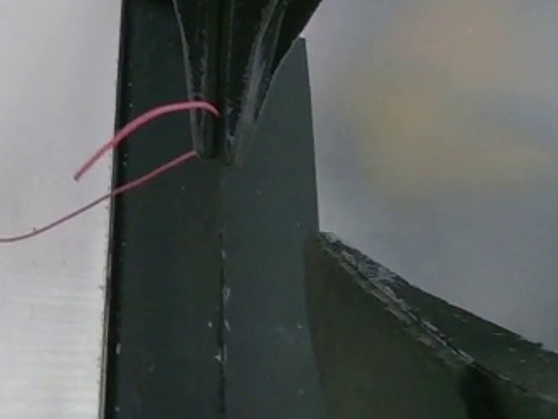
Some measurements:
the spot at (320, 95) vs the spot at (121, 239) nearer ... The spot at (121, 239)
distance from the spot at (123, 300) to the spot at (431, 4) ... 15 in
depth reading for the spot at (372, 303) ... 4 in
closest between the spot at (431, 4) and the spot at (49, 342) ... The spot at (49, 342)
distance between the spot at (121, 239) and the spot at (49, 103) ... 3 in
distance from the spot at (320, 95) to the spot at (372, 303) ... 16 in
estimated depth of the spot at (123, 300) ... 15 in
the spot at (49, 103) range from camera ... 16 in
